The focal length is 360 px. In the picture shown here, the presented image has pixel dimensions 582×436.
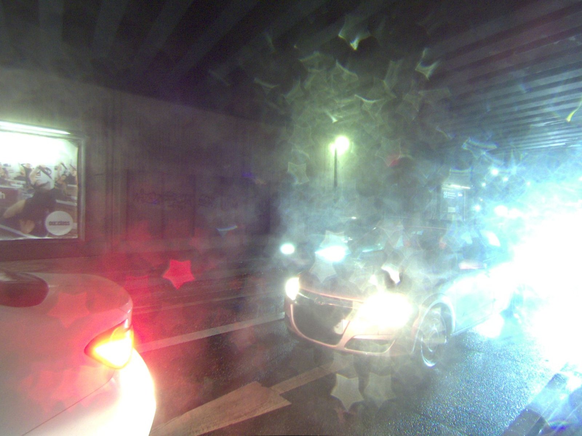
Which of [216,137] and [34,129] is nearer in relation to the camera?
[34,129]

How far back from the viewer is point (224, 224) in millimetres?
12739

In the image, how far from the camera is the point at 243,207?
13.3m

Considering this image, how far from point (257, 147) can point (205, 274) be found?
6.65 metres

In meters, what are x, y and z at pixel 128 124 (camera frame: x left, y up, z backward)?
(4.73, 2.63, -10.52)

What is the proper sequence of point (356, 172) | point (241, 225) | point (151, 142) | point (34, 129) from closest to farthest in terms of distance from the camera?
1. point (34, 129)
2. point (151, 142)
3. point (241, 225)
4. point (356, 172)

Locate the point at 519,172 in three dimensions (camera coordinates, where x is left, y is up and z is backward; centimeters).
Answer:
(-4831, 918, -7613)

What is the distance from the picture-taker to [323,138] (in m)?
16.0

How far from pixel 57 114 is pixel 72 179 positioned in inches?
64.9

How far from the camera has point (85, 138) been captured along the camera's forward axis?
380 inches

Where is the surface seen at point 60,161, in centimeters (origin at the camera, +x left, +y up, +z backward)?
(595, 141, -932)

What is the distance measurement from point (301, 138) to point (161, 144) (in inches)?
238

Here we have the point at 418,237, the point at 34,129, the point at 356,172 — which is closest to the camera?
the point at 418,237

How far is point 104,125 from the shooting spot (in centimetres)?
1010

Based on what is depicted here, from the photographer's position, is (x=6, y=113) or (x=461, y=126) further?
(x=461, y=126)

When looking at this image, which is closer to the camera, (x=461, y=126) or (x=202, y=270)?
(x=202, y=270)

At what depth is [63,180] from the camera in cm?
938

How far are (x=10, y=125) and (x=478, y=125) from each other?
54.3ft

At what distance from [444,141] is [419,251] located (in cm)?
1640

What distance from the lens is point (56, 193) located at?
928cm

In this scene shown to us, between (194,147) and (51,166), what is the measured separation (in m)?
4.09

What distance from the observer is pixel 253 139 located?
13.5 metres

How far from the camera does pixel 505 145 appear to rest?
19884 millimetres
